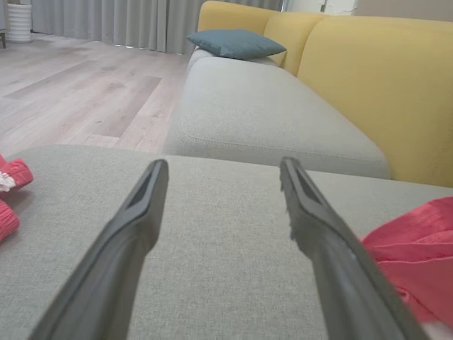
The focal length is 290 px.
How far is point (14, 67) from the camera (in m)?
2.04
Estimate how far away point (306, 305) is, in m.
0.25
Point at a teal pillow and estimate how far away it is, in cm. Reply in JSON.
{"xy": [234, 43], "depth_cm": 167.3}
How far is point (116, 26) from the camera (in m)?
3.48
